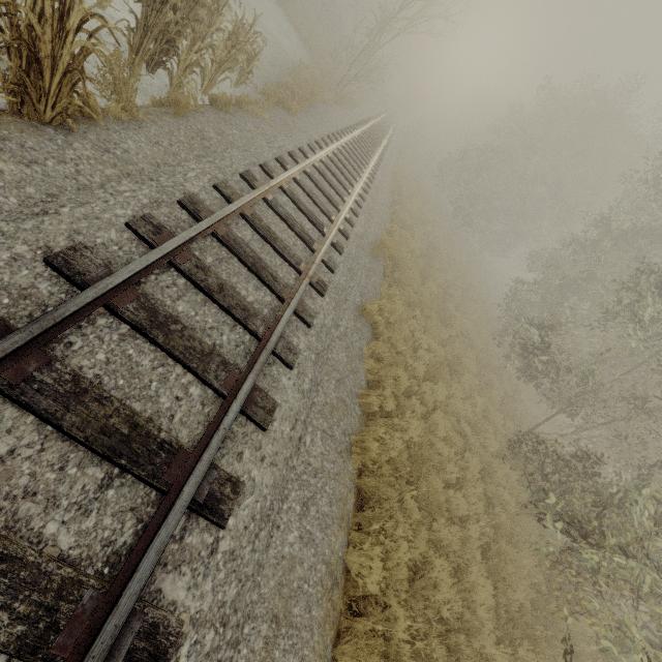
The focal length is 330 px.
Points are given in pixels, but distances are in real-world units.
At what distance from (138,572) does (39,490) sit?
801mm

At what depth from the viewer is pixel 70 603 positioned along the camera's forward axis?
1.89 metres

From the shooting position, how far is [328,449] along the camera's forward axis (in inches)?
170

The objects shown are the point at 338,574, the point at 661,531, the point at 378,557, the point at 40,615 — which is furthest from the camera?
the point at 661,531

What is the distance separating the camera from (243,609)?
2.66 meters

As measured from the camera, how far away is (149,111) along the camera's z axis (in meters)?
5.55

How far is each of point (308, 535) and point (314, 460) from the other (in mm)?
804

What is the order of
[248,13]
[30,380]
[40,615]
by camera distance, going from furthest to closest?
[248,13]
[30,380]
[40,615]

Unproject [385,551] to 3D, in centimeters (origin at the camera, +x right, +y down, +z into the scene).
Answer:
(76, 307, 461)

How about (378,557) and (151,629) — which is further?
(378,557)

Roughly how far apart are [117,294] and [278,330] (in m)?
1.77

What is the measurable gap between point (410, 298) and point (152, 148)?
8.50 m

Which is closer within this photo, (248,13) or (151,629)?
(151,629)

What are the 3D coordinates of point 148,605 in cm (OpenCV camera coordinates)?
(-117, 176, 212)

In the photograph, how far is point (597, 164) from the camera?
90.3 ft

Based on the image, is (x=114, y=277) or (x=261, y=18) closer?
(x=114, y=277)

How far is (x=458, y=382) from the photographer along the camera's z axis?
36.9ft

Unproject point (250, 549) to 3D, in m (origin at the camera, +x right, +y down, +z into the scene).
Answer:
(-0.69, 1.89, 2.86)

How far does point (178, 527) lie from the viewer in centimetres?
252

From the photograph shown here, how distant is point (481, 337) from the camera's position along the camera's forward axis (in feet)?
49.6

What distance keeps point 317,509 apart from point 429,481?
10.1 feet

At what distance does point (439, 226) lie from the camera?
79.5ft
